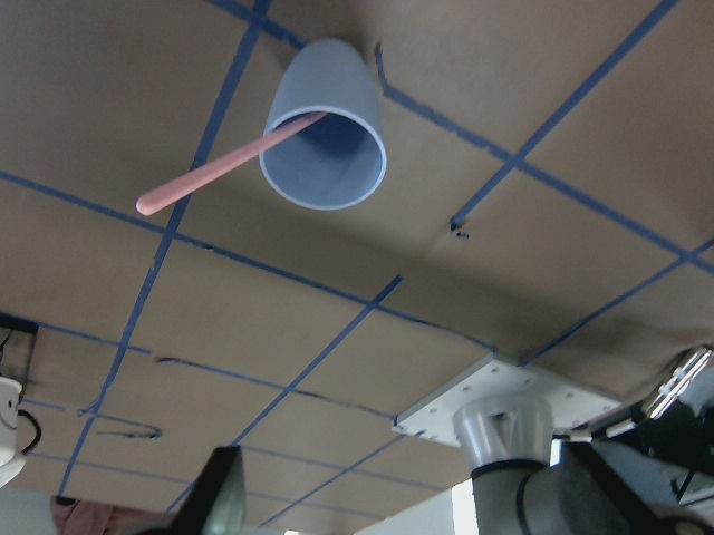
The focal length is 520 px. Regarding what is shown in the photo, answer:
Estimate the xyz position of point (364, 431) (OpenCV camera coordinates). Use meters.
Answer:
(0.008, 0.280, 0.884)

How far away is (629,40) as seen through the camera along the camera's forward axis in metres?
0.370

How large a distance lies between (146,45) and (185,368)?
47.2cm

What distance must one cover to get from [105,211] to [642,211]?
1.687 feet

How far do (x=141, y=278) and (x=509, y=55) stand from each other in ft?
1.426

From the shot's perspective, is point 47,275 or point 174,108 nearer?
point 174,108

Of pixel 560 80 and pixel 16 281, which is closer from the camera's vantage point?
pixel 560 80

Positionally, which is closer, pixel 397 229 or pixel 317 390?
pixel 397 229

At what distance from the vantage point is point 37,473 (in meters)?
1.035

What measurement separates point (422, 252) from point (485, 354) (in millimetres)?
225

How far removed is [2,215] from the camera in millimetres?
500

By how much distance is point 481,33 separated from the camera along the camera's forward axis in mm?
367

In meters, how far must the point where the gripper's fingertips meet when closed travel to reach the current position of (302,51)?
0.295

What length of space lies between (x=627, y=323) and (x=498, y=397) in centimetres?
21.0

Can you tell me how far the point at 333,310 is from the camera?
2.036ft

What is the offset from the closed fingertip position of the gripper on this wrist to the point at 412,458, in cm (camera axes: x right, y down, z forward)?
(8.7, 30.0, 81.1)

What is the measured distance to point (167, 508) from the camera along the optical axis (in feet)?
3.963

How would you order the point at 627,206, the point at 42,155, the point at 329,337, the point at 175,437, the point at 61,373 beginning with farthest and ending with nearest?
the point at 175,437 > the point at 61,373 > the point at 329,337 > the point at 627,206 > the point at 42,155

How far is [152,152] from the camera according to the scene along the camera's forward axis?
1.456 feet

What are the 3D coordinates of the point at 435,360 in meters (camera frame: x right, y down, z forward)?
(0.104, 0.127, 0.708)

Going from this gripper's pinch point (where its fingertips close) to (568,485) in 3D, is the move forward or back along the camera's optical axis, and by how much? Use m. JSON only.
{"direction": "back", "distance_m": 0.020}

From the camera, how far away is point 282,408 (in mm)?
819

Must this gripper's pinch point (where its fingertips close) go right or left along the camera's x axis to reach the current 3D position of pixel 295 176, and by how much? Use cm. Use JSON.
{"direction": "left", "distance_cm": 5.5}

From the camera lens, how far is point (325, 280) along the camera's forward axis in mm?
576

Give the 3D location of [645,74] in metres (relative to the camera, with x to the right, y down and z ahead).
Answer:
(0.215, -0.146, 0.389)

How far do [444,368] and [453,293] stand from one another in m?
0.169

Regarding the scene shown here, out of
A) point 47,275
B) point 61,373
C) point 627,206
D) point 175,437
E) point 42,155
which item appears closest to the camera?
point 42,155
